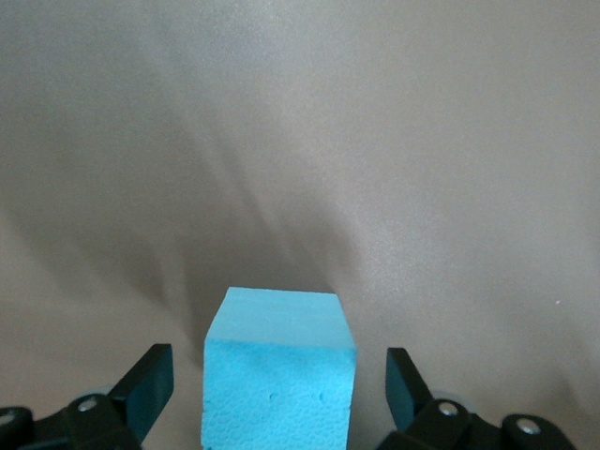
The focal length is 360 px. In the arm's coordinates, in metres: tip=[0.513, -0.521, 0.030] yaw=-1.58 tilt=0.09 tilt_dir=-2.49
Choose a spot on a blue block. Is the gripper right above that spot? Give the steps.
Blue block: at (279, 351)
Where the gripper would land: (280, 366)
Error right in the image ≈ 0.001 m
Error up in the image ≈ 0.024 m
Image right, in the arm's axes = (cos(yaw), sin(yaw)) = (cos(-1.58), sin(-1.58)) = (-0.009, -1.000)
Image up, in the arm's axes = (-sin(yaw), cos(yaw)) = (1.000, -0.009)
Move = error right * image right + error up * image up = 0.001 * (-0.009, -1.000) + 0.024 * (1.000, -0.009) = (0.024, -0.001) m
Goal = tip + move = (0.513, -0.521) + (0.024, -0.001) = (0.537, -0.522) m
Length of the move = sqrt(0.024^2 + (-0.001)^2) = 0.024 m
Lined up (within 0.02 m)? 0.024 >= 0.02, so no
